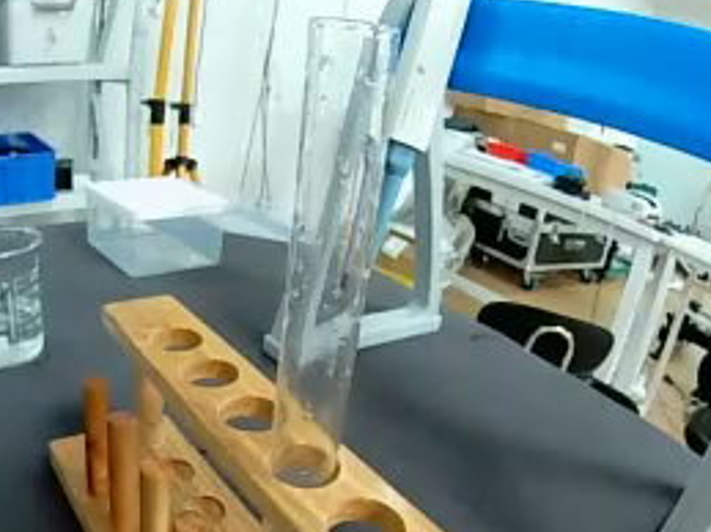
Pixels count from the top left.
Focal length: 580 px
1. Estimate, in the real 3D scene, the distance from pixel (597, 278) to pixel (325, 497).
~4155 millimetres
2. What distance separates pixel (597, 278) from the camera?
~3925 millimetres
3. Which has the larger distance to the camera, pixel (698, 163) or pixel (9, 374)?
pixel (698, 163)
4. How much extra distance from the camera does pixel (613, 420) have compared with pixel (325, 497)?
~251 millimetres
5. How much more depth does pixel (468, 204) have than pixel (506, 313)?
~2289 millimetres
